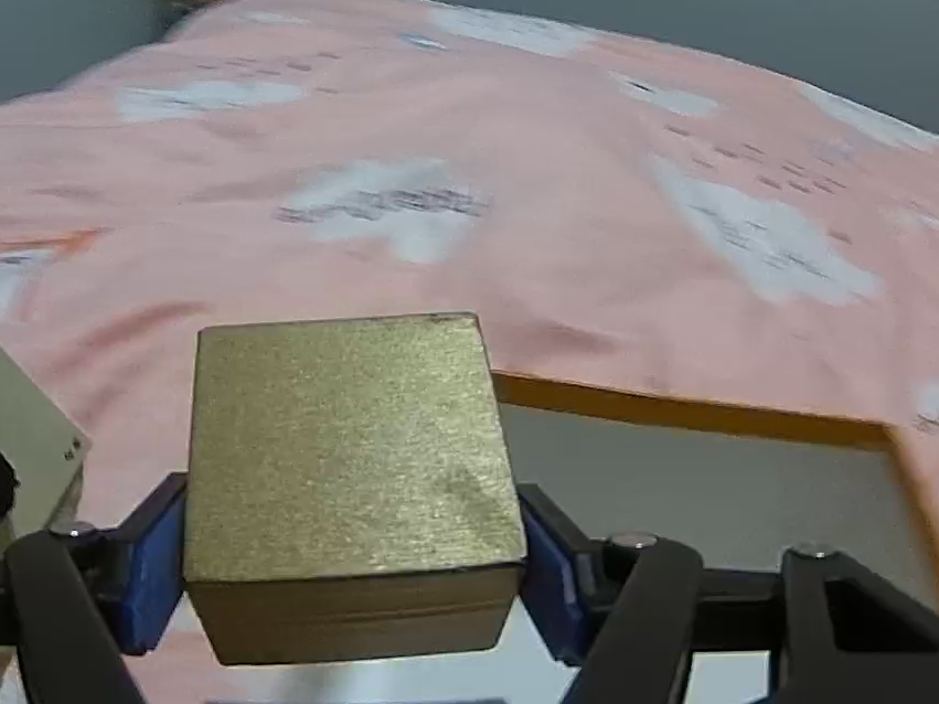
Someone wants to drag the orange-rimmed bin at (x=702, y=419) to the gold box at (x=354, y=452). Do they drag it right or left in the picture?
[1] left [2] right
[1] left
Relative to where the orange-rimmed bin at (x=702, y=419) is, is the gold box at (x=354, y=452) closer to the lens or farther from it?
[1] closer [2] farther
[1] closer
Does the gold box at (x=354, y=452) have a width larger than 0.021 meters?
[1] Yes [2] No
[1] Yes
